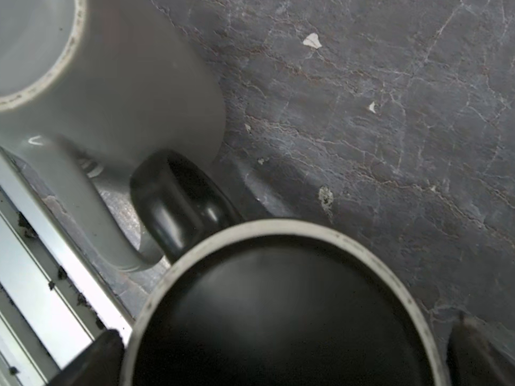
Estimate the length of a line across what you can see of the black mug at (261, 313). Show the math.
True span: about 6.8 cm
Edge pixels: (140, 313), (421, 313)
Span in pixels = 421 - 140 = 281 px
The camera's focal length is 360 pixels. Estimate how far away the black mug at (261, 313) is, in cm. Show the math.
Depth = focal length * true span / span in pixels = 360 * 6.8 / 281 = 8.7 cm
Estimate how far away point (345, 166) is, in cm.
19.1
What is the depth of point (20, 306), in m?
0.191
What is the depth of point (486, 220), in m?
0.179
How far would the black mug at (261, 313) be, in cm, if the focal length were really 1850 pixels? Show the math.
Depth = focal length * true span / span in pixels = 1850 * 6.8 / 281 = 44.8 cm
